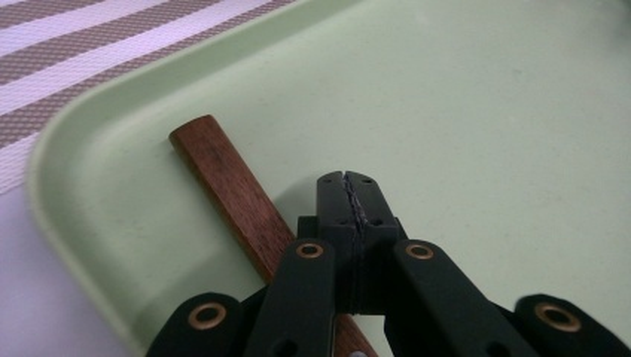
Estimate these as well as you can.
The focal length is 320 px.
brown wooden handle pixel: (223, 185)
